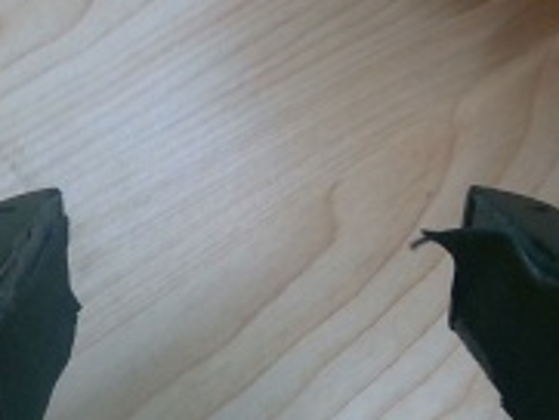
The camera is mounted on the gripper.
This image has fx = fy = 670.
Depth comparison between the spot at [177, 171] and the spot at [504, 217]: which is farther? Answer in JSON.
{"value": "spot at [177, 171]"}

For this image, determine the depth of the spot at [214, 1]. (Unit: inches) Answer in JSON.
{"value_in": 8.3}

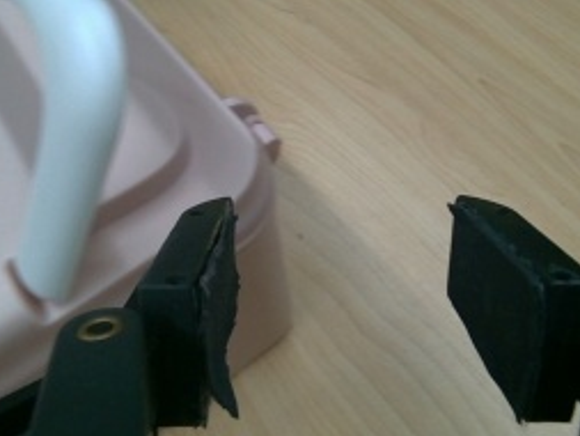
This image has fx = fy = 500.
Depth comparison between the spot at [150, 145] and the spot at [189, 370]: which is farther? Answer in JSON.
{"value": "spot at [150, 145]"}

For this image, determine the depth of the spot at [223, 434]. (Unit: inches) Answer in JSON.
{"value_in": 10.0}

